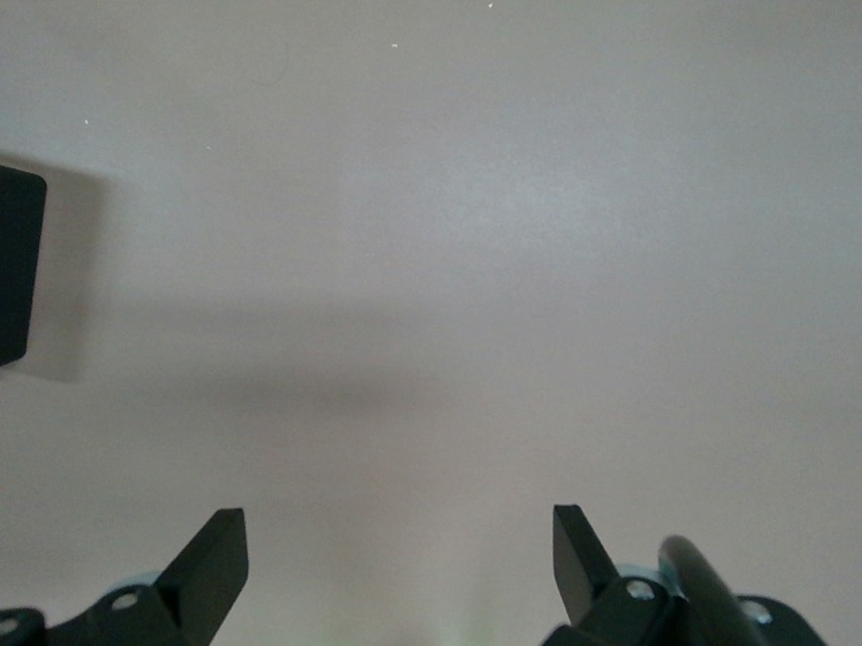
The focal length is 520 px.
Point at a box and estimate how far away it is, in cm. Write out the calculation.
Location: (18, 263)
Edges: (23, 171), (23, 355)
Size in pixels = 355 - 171 = 184 px
Physical size ≈ 22.1 cm
Depth = focal length * physical size / size in pixels = 520 * 22.1 / 184 = 62.5 cm
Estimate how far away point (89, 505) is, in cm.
66.9
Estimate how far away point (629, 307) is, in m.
0.621
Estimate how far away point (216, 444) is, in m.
0.654
